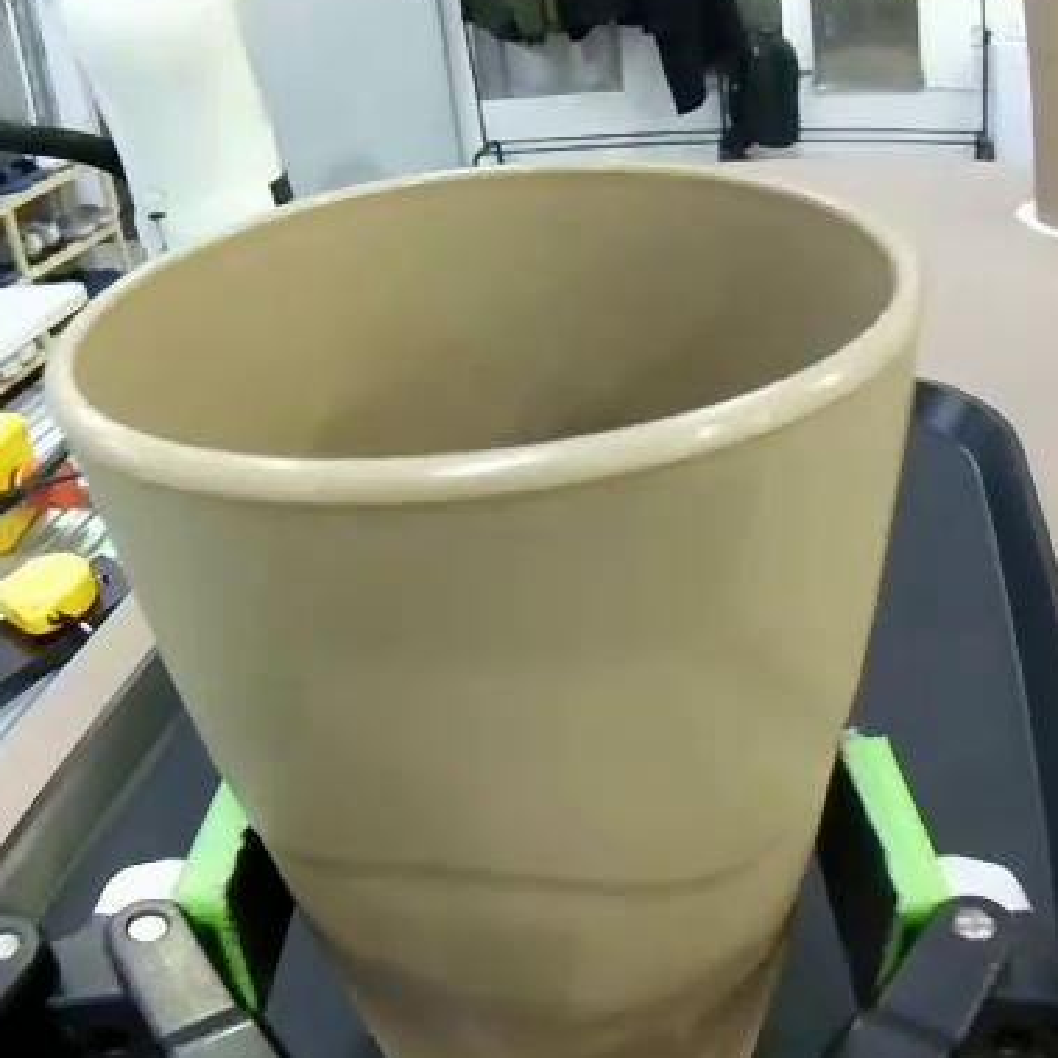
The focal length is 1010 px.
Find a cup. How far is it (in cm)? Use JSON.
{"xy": [540, 554], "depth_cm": 6.6}
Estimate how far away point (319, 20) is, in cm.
390.6
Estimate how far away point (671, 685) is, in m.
0.07
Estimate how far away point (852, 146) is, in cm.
372.4
